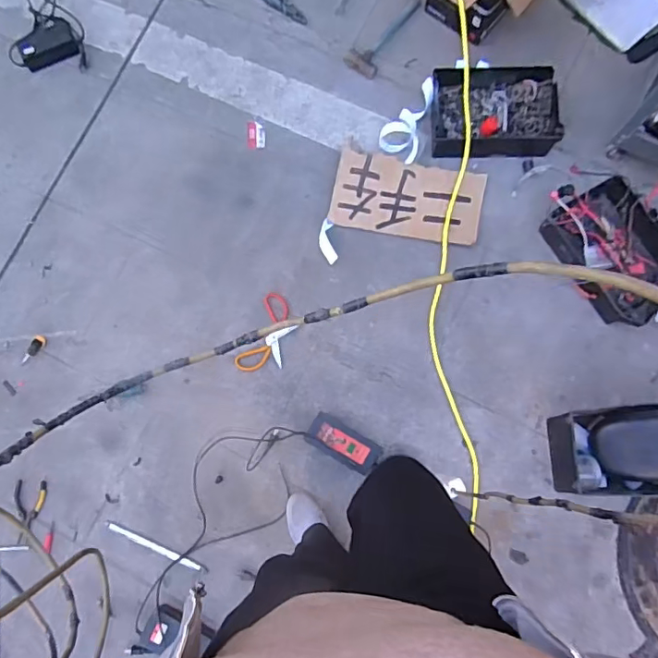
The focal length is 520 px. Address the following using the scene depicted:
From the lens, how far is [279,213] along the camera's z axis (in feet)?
4.778

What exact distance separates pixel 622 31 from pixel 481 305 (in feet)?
2.845

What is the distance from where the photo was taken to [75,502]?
118.5 centimetres

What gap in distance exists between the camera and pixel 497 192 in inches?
57.92

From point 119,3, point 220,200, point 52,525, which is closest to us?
point 52,525

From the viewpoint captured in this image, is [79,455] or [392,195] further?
[392,195]

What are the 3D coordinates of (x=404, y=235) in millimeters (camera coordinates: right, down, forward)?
(190, -236, 1438)

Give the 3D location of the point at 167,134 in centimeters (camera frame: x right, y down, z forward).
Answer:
(-45.0, -52.3, 146.7)

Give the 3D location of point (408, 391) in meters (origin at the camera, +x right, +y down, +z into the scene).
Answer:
(0.194, 0.166, 1.325)

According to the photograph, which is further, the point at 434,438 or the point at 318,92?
the point at 318,92

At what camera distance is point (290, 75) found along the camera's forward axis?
156.8 centimetres

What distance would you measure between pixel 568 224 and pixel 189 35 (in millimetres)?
1172

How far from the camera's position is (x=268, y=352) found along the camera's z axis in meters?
1.323

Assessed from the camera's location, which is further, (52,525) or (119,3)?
(119,3)

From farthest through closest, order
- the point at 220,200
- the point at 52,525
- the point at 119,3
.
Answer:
1. the point at 119,3
2. the point at 220,200
3. the point at 52,525

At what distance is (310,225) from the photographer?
143.6 cm

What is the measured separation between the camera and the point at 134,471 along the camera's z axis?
1223 millimetres

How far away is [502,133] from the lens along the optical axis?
4.985ft

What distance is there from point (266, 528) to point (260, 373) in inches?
15.15

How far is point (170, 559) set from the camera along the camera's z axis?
45.97 inches

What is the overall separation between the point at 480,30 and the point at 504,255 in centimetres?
62.0

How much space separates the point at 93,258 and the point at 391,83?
936 millimetres

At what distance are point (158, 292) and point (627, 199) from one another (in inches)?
47.66
